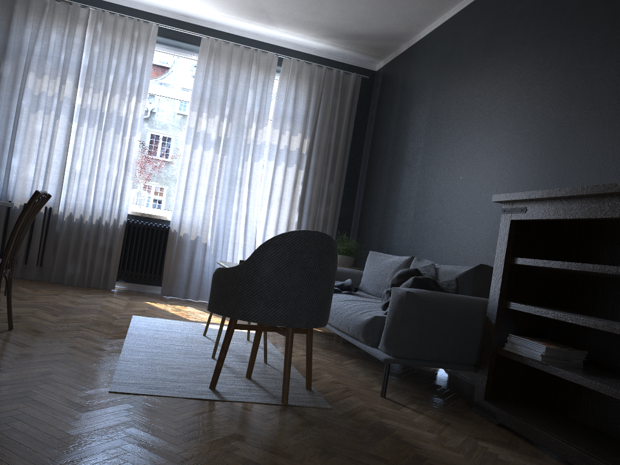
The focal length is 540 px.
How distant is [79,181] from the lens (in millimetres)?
5354

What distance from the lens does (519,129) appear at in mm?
3554

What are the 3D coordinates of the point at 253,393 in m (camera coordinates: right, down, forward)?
(-0.27, 0.72, 2.55)

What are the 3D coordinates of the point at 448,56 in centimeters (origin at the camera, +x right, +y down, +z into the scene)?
(121, -162, 469)

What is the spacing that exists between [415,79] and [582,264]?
3.40 meters

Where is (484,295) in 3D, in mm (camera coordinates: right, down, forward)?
(1056, 328, 3255)

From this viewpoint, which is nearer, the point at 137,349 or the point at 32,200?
the point at 32,200

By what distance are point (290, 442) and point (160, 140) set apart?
4206mm

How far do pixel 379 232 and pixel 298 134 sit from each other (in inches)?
57.4

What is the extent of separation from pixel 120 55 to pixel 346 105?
245 centimetres

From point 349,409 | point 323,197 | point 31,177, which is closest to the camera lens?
point 349,409

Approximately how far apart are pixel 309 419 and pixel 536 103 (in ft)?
8.07

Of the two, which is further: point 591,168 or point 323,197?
point 323,197

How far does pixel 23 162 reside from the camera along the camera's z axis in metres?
5.23

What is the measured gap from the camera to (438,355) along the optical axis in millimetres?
2878

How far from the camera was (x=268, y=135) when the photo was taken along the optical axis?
6.28m

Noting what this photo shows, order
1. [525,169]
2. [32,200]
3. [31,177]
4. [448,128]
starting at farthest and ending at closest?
1. [31,177]
2. [448,128]
3. [525,169]
4. [32,200]

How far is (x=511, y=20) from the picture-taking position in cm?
384

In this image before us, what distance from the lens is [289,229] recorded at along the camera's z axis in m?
5.94

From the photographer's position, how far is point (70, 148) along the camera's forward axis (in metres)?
5.35

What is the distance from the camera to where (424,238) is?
180 inches

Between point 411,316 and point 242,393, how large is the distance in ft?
3.14

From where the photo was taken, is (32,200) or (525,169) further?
(525,169)
